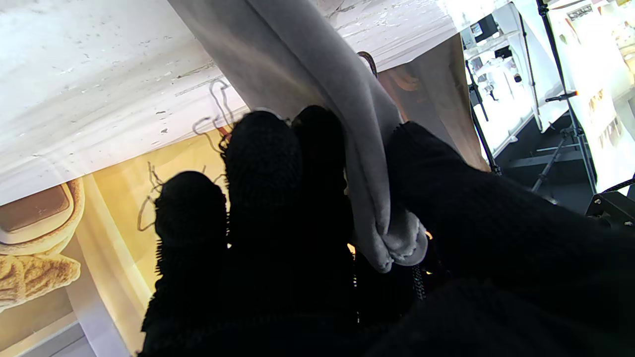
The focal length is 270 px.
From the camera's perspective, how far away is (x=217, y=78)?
0.30 m

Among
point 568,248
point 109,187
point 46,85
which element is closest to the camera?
point 568,248

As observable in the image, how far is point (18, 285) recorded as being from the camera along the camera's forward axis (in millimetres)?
370

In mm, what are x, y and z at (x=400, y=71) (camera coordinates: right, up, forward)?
(280, 355, 900)

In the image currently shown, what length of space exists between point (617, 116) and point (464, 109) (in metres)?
1.14

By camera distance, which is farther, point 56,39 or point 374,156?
point 56,39

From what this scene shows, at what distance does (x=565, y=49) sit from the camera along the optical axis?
1.22 meters

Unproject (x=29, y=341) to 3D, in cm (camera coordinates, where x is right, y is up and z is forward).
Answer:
(-39.2, -22.4, 36.1)

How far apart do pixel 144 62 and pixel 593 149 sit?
66.31 inches

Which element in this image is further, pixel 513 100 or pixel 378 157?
pixel 513 100

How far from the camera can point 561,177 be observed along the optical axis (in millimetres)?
4207

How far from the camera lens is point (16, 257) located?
379 mm

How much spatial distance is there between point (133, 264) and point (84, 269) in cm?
6.2

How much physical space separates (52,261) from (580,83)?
6.311 ft

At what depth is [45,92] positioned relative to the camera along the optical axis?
0.598 feet

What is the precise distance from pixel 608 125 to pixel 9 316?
2.19 metres

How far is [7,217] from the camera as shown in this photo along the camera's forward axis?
0.39 meters

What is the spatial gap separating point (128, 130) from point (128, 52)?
0.18 metres

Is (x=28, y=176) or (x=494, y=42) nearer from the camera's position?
(x=28, y=176)

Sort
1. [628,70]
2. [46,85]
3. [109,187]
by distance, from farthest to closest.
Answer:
[628,70]
[109,187]
[46,85]

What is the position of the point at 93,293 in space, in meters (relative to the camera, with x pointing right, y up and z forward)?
(-0.335, -0.173, 0.402)

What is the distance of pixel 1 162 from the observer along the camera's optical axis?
250 mm

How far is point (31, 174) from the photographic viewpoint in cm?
32.0
